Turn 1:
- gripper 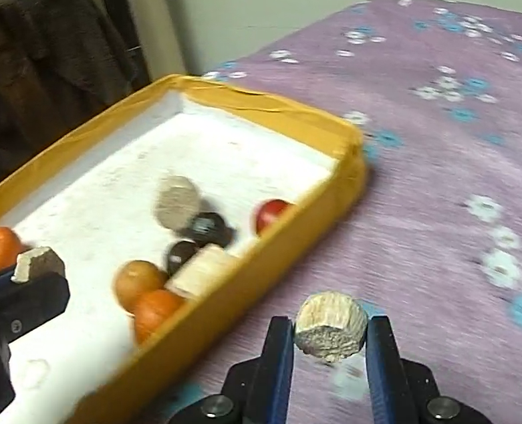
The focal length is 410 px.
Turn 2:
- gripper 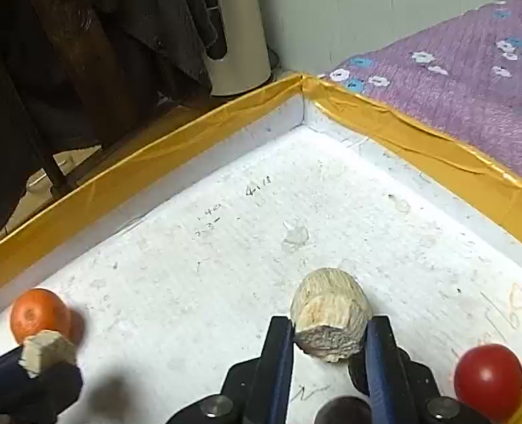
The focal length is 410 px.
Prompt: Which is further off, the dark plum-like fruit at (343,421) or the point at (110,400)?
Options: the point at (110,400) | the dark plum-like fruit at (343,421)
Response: the point at (110,400)

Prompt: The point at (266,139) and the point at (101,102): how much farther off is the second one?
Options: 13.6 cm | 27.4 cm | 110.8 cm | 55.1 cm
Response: 55.1 cm

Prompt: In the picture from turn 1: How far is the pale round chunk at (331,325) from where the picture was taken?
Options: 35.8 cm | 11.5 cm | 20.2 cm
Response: 11.5 cm

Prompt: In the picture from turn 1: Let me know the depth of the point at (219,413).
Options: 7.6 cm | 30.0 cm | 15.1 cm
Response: 7.6 cm

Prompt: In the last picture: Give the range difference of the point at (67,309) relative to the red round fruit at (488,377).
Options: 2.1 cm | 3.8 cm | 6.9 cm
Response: 6.9 cm

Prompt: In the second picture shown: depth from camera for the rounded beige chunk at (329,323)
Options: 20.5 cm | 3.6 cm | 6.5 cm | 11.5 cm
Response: 11.5 cm

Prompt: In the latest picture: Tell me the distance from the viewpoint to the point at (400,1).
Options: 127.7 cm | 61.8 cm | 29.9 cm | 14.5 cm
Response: 127.7 cm

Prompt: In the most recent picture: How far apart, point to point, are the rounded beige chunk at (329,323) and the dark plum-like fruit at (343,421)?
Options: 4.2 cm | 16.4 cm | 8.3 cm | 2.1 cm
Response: 4.2 cm

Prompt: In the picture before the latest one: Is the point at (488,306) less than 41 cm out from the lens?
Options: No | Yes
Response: Yes

